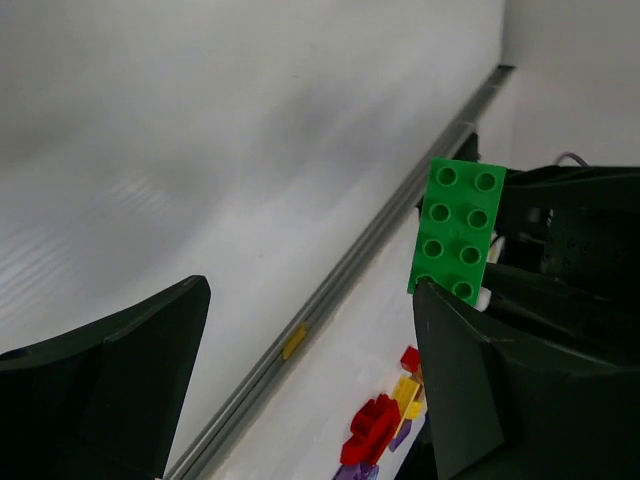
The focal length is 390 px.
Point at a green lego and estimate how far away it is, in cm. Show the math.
Location: (463, 194)
Edge pixels: (420, 223), (490, 237)
Apparent span = √((490 - 420)² + (237 - 223)²) = 71 px
Real span ≈ 3.1 cm
Distance from the camera = focal length × real span / apparent span = 390 × 3.1 / 71 = 17.0 cm
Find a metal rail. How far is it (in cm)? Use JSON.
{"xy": [205, 454], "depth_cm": 31.9}
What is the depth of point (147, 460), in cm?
10.2
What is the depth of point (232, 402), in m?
0.33
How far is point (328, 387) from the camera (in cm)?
45.4
